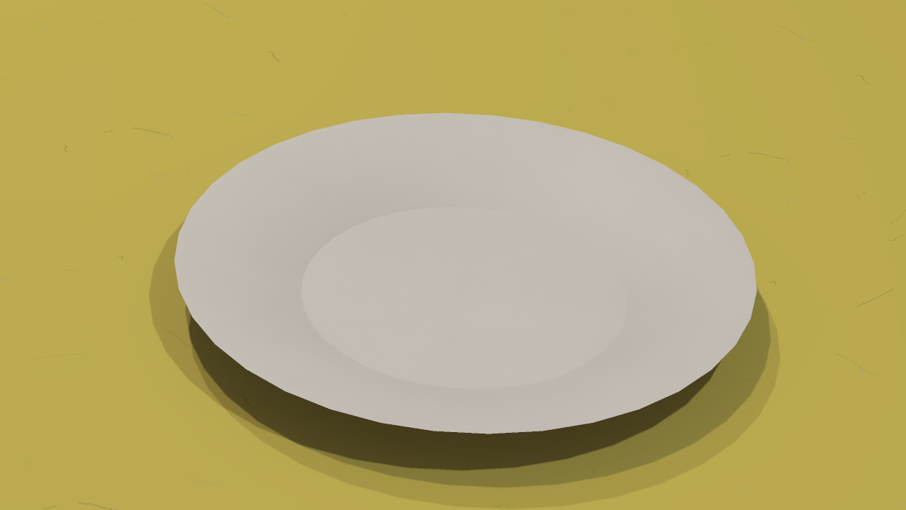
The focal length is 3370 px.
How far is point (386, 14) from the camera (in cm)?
115.7
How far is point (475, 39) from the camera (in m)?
1.145
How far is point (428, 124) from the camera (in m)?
1.067
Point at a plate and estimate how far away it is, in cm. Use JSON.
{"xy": [465, 273], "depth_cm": 101.7}
